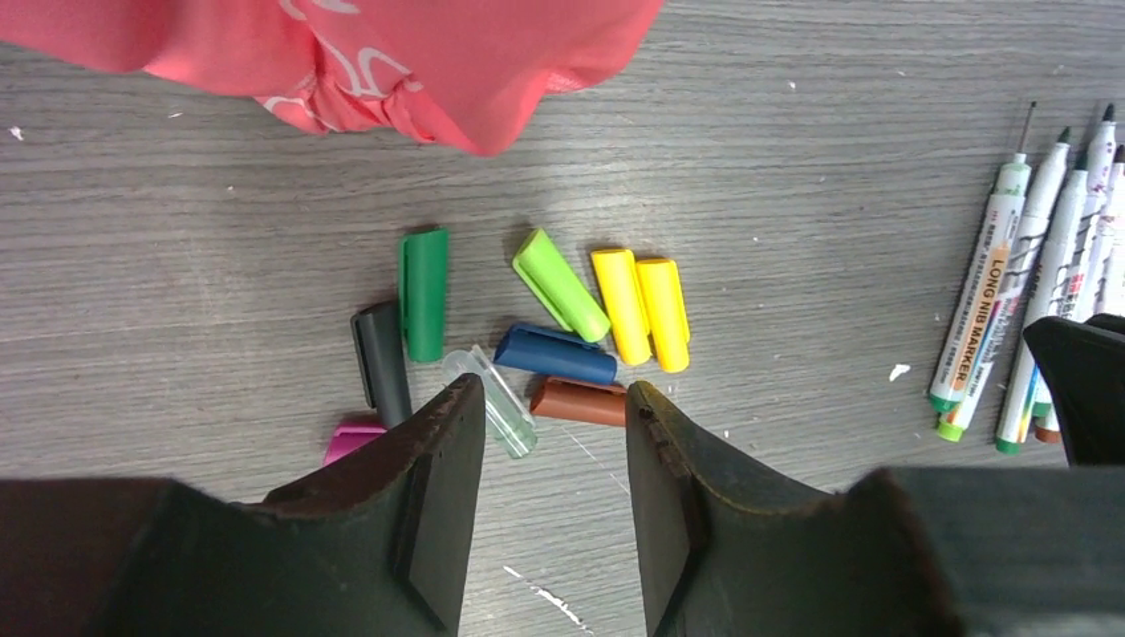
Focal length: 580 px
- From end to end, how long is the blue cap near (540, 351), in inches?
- 1.6 in end to end.
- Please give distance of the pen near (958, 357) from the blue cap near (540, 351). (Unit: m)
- I'd say 0.183 m.
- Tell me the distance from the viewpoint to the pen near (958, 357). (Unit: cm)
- 24.1 cm.
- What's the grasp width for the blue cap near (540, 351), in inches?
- About 0.6 in, judging by the image.
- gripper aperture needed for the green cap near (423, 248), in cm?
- The green cap near (423, 248): about 1.4 cm.
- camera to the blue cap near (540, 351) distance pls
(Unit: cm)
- About 18.8 cm from the camera.
